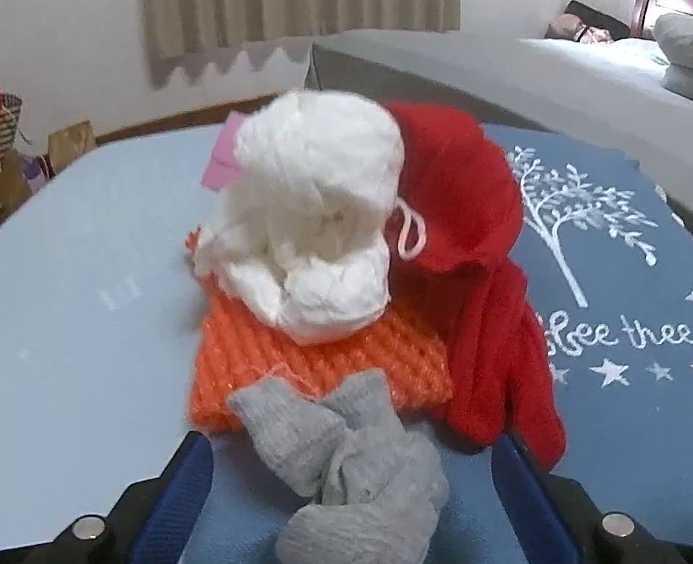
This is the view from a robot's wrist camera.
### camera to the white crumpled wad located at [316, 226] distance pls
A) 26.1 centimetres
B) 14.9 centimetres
B)

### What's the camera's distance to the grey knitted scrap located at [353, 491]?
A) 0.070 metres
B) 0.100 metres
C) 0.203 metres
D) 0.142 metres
B)

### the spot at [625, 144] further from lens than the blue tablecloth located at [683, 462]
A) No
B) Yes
B)

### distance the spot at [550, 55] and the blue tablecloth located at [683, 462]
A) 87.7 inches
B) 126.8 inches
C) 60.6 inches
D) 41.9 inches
C)

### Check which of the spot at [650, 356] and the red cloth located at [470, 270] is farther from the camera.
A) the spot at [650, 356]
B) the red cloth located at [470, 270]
A)

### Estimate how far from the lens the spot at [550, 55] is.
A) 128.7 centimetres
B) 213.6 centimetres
A)

